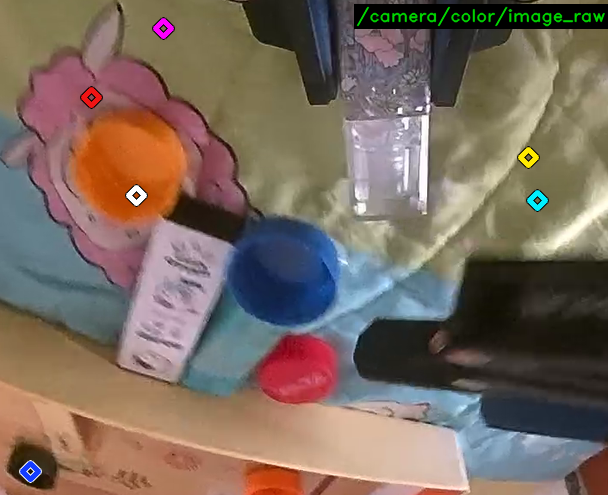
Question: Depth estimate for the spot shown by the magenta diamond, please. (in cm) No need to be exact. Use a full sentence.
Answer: The range from the camera to the spot shown by the magenta diamond is 12 cm.

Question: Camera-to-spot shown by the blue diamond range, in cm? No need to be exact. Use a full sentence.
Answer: As far as I can tell, the spot shown by the blue diamond is 25 cm from the camera.

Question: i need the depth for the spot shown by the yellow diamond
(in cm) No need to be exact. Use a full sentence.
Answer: The range from the camera to the spot shown by the yellow diamond is 14 cm.

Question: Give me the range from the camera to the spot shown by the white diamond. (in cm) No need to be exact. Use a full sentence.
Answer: The distance between the camera and the spot shown by the white diamond comes out to 14 cm.

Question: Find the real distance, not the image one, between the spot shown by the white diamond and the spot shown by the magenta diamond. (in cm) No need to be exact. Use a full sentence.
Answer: The actual distance between the spot shown by the white diamond and the spot shown by the magenta diamond is close to 5 cm.

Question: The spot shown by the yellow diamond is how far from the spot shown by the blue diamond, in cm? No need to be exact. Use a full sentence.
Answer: Measured point to point, the spot shown by the blue diamond and the spot shown by the yellow diamond are 29 cm apart.

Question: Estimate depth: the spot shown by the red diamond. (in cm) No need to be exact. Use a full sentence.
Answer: Relative to the camera, the spot shown by the red diamond sits at a depth of 13 cm.

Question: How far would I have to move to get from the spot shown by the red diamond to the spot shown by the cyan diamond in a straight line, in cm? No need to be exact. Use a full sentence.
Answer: The 3D distance between the spot shown by the red diamond and the spot shown by the cyan diamond comes to 13 cm.

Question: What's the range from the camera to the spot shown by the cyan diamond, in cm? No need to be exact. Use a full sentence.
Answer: The camera depth at the spot shown by the cyan diamond is 15 cm.

